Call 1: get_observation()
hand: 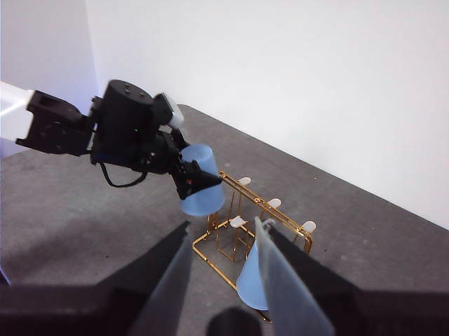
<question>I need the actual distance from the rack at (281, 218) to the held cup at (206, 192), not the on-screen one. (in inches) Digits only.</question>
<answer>5.7</answer>
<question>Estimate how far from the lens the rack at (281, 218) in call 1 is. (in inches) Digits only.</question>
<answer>21.8</answer>
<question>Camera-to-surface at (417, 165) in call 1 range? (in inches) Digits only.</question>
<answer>30.3</answer>
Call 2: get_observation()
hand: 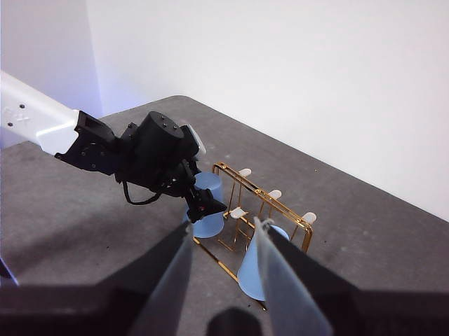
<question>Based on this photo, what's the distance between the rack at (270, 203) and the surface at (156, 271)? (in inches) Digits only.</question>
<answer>18.2</answer>
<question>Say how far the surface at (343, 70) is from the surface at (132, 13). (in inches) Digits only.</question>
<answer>32.1</answer>
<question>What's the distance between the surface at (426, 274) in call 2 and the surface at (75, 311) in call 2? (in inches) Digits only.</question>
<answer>29.8</answer>
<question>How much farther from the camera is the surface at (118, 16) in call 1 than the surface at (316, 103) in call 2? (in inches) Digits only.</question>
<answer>13.9</answer>
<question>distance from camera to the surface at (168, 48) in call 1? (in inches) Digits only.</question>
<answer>44.5</answer>
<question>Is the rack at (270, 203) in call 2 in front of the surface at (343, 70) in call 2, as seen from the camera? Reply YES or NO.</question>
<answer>YES</answer>
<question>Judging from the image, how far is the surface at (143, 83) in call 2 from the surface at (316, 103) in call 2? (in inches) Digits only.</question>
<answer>30.3</answer>
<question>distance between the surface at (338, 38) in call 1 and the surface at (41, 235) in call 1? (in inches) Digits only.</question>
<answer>31.2</answer>
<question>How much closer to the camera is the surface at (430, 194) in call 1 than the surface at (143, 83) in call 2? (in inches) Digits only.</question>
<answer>21.4</answer>
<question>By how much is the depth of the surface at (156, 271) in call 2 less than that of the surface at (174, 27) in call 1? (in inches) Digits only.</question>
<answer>38.7</answer>
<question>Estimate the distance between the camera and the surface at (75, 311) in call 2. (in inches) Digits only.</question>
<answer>2.1</answer>
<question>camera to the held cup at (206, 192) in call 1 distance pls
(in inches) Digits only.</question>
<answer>19.9</answer>
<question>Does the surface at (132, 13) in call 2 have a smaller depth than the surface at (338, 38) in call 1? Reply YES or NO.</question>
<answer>NO</answer>
